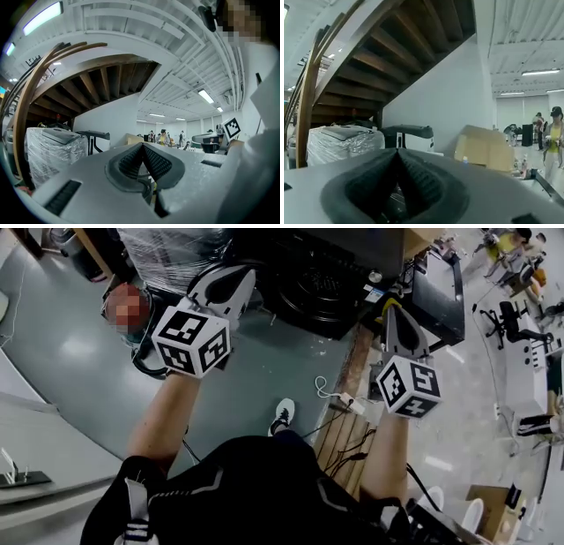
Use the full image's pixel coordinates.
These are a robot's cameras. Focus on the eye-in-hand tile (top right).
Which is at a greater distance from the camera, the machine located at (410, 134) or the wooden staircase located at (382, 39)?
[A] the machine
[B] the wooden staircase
A
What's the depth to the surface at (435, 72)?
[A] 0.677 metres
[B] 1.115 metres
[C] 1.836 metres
C
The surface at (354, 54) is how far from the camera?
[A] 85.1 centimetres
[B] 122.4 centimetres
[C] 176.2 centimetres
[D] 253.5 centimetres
A
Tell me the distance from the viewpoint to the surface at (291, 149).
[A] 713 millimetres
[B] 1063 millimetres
B
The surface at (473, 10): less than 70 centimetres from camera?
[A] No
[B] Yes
A
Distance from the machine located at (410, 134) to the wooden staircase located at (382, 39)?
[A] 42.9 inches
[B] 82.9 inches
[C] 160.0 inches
A
